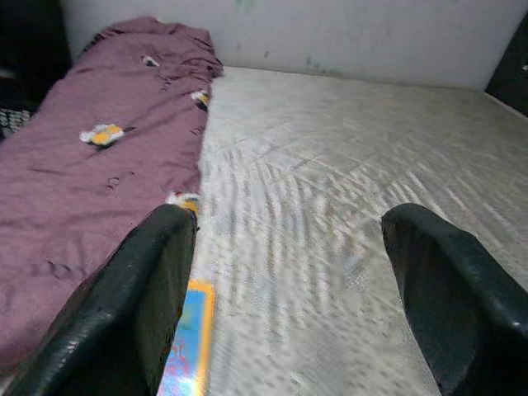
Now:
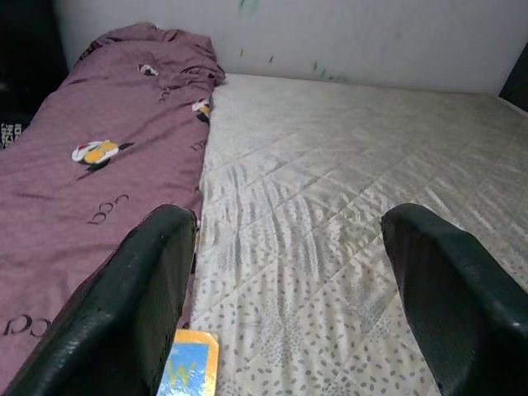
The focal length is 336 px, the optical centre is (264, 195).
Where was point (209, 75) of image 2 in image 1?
[208, 67]
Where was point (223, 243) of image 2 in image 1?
[220, 214]
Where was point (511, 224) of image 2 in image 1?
[483, 203]
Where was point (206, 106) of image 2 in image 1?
[205, 95]
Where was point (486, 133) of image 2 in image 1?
[468, 124]
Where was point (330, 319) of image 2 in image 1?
[313, 277]
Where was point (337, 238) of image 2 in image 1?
[322, 211]
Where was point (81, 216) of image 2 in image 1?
[91, 188]
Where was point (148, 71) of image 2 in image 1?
[149, 62]
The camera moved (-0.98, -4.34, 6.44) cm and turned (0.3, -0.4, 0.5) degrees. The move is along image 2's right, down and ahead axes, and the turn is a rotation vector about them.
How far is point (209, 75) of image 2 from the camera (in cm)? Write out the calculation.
Same point in image 1: (208, 67)
Lens distortion: small
Corrected for the turn = (208, 67) rotated by (-0.3, 0.4, -0.5) degrees = (209, 70)
Parallax in y = 70 − 75 = -5 px, too small to triangulate
Depth by eye ≈ 113.0 cm
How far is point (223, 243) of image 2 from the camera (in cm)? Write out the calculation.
Same point in image 1: (220, 214)
Lens distortion: small
Corrected for the turn = (220, 214) rotated by (-0.3, 0.4, -0.5) degrees = (223, 216)
Parallax in y = 216 − 243 = -27 px
Pixels from centre = 216 − 195 = 21 px
Depth = (focal length × move down − pixels from centre × move ahead) / parallax = (336 × (-4.34) − 21 × 6.44) / (-27) = (-1458.24 − 135.24) / (-27) = -1593.48 / (-27) = 59.0 cm
